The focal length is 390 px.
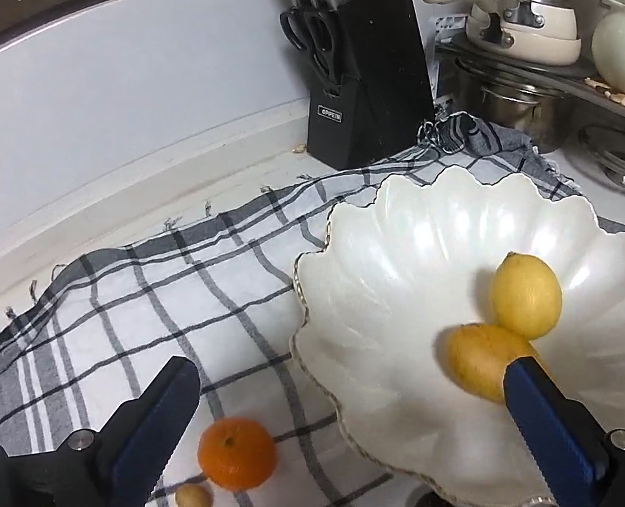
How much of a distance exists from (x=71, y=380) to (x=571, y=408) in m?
0.346

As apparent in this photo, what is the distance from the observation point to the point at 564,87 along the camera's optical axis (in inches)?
14.55

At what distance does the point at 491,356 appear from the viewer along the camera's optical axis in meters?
0.214

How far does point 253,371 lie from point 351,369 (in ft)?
0.260

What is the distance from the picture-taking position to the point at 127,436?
0.231 ft

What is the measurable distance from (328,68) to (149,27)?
0.677ft

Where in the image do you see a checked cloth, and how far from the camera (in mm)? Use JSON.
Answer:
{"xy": [138, 303], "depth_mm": 328}

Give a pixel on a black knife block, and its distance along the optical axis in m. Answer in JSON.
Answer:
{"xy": [369, 78], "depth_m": 0.387}

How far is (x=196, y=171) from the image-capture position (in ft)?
1.483

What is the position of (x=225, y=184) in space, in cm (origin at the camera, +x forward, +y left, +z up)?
(46.6, 10.9, 8.5)

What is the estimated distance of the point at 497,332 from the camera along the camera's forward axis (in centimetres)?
22.6

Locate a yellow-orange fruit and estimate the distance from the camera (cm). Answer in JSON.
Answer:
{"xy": [478, 359], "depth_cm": 21.6}

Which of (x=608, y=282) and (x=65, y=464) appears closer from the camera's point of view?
(x=65, y=464)

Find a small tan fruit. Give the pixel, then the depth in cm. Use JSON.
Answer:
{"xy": [194, 501], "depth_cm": 18.7}

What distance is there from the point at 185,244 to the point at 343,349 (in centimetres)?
21.7

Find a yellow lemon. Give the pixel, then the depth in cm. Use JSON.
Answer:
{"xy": [526, 295], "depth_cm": 23.0}

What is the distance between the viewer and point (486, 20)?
0.411 m

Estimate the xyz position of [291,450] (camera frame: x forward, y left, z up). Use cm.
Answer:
(22.5, 1.6, -12.7)

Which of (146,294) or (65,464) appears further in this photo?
(146,294)

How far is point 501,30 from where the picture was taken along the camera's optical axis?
0.399 meters

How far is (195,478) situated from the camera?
0.702 feet

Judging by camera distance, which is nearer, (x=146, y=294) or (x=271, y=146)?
(x=146, y=294)

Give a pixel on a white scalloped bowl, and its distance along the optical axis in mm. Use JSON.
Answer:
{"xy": [406, 234], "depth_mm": 318}
